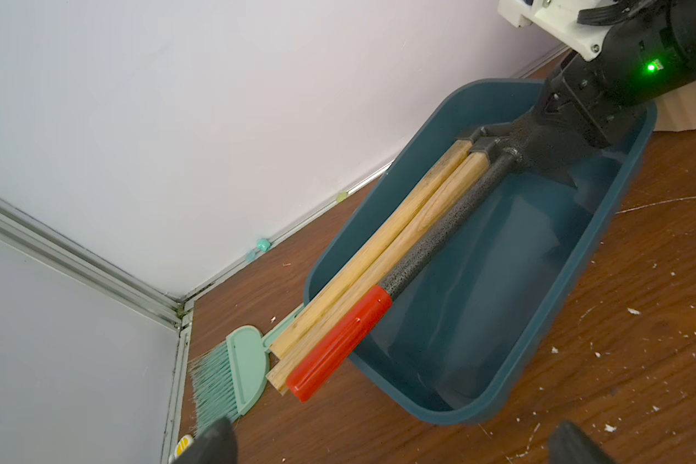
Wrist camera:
For alignment with the small hoe at (433, 244), is a left correction of the hand required? True or false?

false

How far ahead of the fingertips, in the direction they point, is the small hoe at (433, 244)? Reply in plain English.

To be level with the small hoe at (433, 244), the gripper must still advance 25.1 centimetres.

